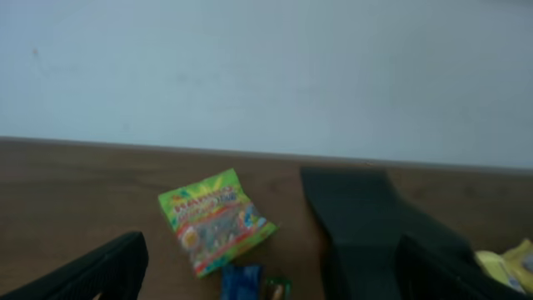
* **estimated width of the Haribo packet at (219, 225) (centimeters):** 13
* **the Haribo packet at (219, 225) camera depth (centimeters):** 43
